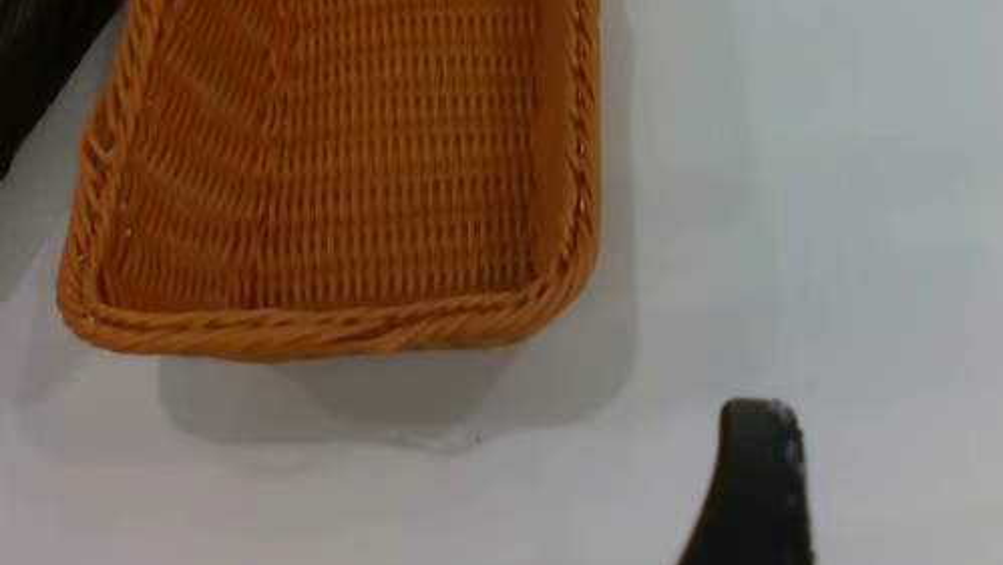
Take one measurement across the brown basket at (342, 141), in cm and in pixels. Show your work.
Actual size ≈ 20.2 cm
Opposite edges: (126, 33), (597, 69)
Size in the image = sqrt((597 - 126)^2 + (69 - 33)^2) = 472 px
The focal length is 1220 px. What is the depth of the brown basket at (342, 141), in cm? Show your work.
Depth = focal length * actual size / size in the image = 1220 * 20.2 / 472 = 52.2 cm
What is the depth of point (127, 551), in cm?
48.1
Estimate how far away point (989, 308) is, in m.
0.503
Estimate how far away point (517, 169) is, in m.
0.553
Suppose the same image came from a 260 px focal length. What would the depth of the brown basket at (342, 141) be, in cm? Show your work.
Depth = focal length * actual size / size in the image = 260 * 20.2 / 472 = 11.1 cm
